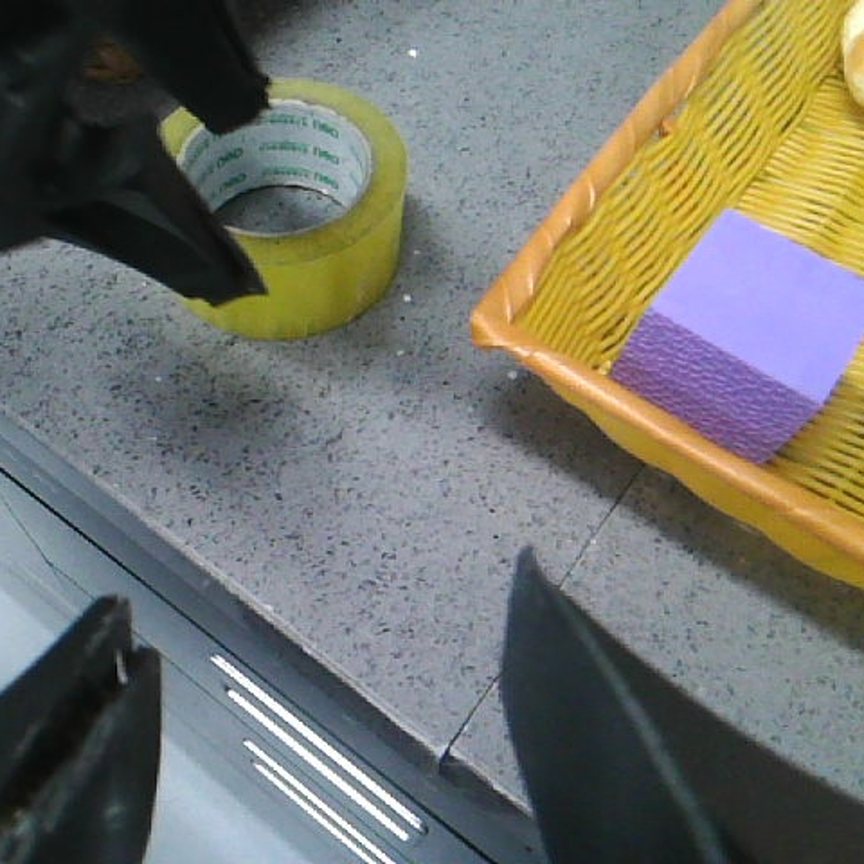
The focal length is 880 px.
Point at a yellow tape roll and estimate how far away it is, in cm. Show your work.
Pixel: (319, 139)
Edge pixels: (275, 82), (310, 333)
Span in the image = √((310 - 275)² + (333 - 82)²) = 253 px
Real span ≈ 11.5 cm
Depth = focal length · real span / span in the image = 880 · 11.5 / 253 = 40.0 cm
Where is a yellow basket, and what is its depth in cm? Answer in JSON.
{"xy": [751, 126], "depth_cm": 40.2}
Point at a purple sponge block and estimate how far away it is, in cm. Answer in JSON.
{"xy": [742, 346], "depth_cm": 28.1}
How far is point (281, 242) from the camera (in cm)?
34.5
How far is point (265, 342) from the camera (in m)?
0.379
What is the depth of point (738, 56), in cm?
39.2
